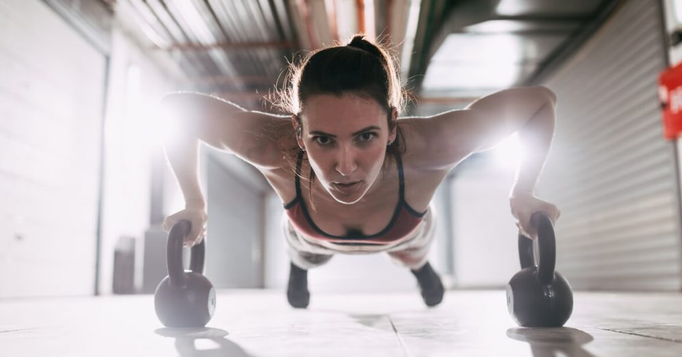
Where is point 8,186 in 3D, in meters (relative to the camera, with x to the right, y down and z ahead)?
(-2.74, 0.06, 4.47)

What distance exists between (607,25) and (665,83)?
5.31 feet

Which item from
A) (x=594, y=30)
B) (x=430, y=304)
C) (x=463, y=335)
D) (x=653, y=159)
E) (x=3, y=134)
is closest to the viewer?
(x=463, y=335)

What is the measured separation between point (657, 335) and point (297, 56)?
21.0 ft

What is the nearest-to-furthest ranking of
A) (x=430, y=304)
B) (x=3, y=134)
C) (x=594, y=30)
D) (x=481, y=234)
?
(x=430, y=304) → (x=3, y=134) → (x=594, y=30) → (x=481, y=234)

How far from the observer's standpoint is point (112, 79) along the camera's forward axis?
6390 millimetres

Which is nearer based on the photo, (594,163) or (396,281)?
(594,163)

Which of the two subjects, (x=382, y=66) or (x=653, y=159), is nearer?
(x=382, y=66)

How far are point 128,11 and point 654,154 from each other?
227 inches

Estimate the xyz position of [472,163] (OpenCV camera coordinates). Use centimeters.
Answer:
(292, -33, 1208)

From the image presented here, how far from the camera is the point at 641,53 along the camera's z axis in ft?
18.0

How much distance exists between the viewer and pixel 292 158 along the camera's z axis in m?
1.88

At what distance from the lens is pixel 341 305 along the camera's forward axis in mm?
3412

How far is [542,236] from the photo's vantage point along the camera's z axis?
1.58 meters

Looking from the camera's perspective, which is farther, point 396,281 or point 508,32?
point 396,281

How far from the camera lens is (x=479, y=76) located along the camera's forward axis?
761 centimetres

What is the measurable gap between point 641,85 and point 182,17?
485 cm

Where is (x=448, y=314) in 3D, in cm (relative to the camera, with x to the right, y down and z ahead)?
(46, 58, 232)

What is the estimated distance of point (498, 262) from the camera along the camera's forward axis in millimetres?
12566

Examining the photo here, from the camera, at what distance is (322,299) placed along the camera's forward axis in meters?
4.45

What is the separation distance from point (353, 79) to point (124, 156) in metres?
5.72

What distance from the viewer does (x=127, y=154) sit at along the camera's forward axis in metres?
6.68

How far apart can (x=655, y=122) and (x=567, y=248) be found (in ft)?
8.75
